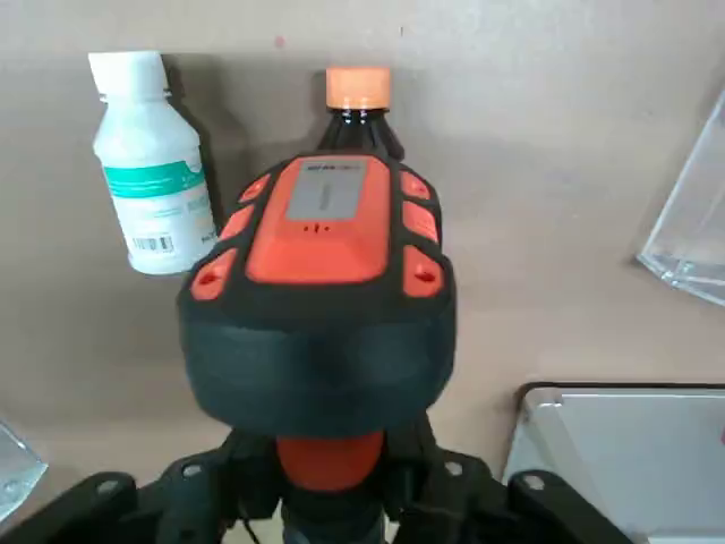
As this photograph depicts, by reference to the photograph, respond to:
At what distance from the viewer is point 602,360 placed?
0.984ft

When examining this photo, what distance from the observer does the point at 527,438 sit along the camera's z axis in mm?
296

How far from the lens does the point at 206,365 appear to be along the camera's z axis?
7.9cm

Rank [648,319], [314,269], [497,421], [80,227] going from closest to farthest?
[314,269] → [80,227] → [648,319] → [497,421]

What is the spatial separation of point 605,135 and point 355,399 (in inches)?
8.60

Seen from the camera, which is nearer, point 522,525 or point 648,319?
point 522,525

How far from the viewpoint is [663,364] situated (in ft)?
0.99

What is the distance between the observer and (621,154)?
232 millimetres

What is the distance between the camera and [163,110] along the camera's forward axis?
0.19m

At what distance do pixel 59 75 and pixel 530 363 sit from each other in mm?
318

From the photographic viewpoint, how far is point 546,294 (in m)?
0.27

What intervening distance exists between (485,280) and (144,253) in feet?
0.62

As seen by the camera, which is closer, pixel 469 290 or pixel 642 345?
pixel 469 290

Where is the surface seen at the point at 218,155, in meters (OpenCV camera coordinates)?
(-0.078, -0.064, 0.230)

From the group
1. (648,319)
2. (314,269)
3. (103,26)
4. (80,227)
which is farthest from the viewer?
(648,319)

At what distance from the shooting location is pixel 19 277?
264 mm

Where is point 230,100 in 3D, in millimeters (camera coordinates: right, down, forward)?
(-67, -88, 217)

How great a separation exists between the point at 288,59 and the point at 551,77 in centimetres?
12.8

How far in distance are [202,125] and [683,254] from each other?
28.4cm

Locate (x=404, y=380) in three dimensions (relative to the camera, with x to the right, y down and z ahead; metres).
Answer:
(0.007, 0.019, 0.078)

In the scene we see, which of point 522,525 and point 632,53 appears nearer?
point 522,525

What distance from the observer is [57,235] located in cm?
25.1

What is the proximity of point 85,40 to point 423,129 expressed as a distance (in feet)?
0.54
